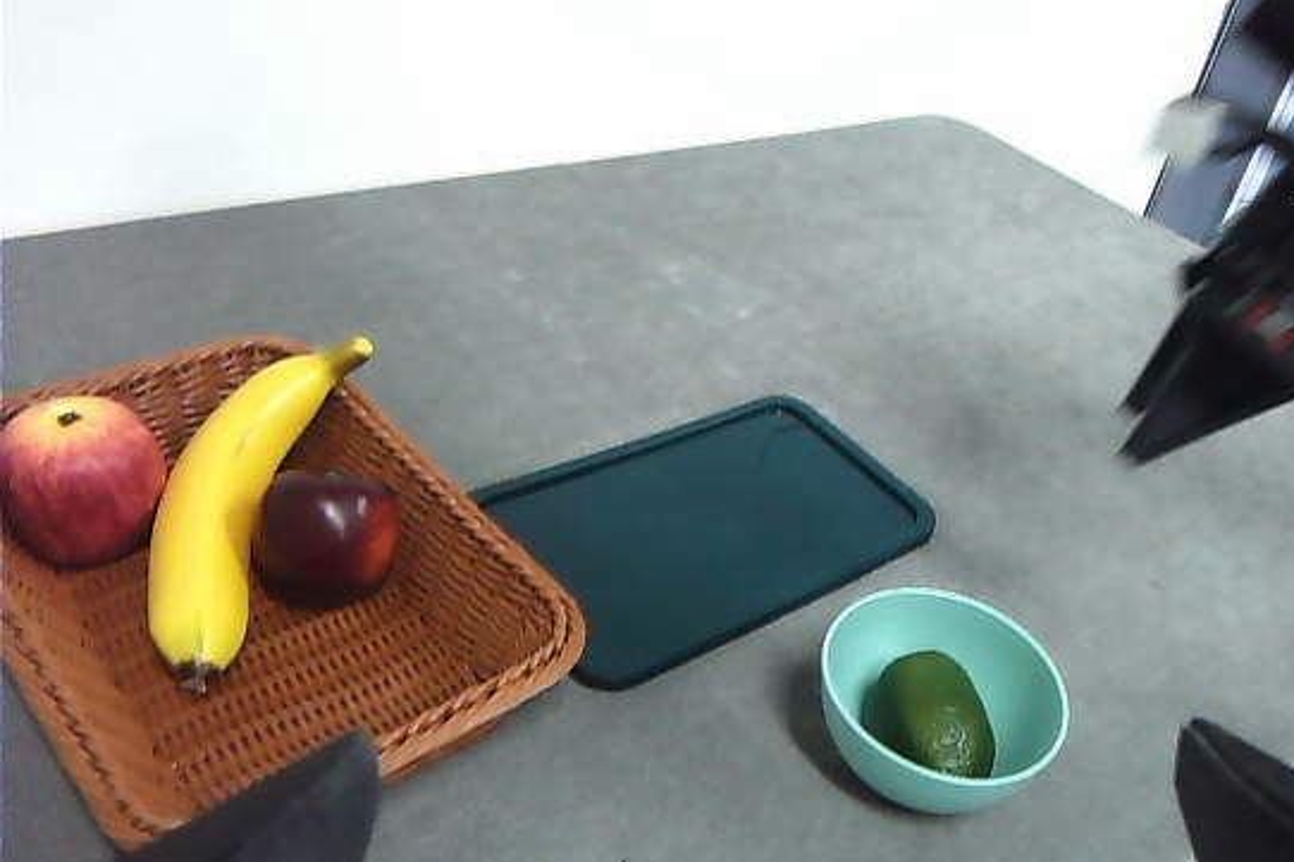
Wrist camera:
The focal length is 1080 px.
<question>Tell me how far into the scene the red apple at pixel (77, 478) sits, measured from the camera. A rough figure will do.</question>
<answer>49 centimetres from the camera.</answer>
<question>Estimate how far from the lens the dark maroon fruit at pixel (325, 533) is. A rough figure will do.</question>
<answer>It's roughly 50 centimetres from the lens.</answer>
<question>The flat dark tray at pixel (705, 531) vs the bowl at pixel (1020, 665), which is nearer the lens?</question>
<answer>The bowl is closer to the camera.</answer>
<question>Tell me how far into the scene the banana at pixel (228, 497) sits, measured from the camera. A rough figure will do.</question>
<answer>Roughly 52 centimetres.</answer>
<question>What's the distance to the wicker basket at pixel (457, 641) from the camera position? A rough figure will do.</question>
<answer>The wicker basket at pixel (457, 641) sits about 53 centimetres away.</answer>
